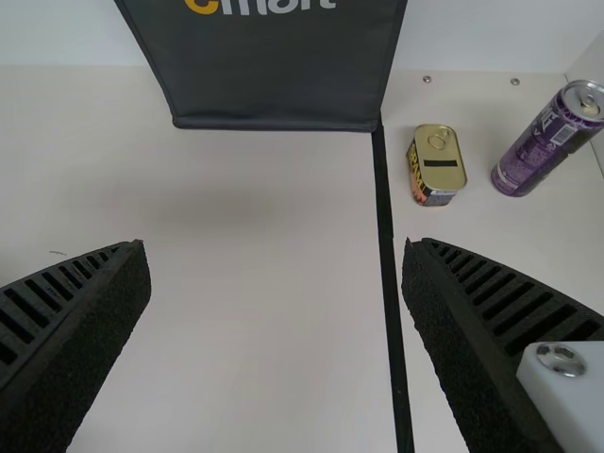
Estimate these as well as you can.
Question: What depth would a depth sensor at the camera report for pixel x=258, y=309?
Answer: 43.2 cm

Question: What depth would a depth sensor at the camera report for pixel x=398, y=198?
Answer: 49.5 cm

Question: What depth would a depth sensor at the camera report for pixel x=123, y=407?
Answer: 38.7 cm

